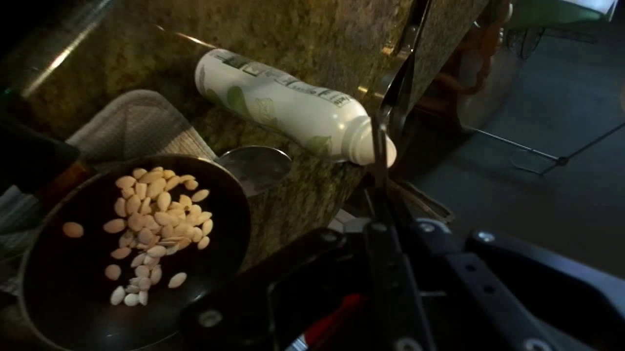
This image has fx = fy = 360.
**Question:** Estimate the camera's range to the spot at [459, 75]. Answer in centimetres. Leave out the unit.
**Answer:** 170.0

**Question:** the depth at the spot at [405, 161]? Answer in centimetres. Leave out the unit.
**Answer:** 242.2

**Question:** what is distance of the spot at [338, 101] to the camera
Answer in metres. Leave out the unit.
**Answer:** 0.249

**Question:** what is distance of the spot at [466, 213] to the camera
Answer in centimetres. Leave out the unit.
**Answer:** 215.0

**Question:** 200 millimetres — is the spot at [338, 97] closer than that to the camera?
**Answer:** No

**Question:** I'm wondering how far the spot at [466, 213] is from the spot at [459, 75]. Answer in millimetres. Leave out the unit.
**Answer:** 863

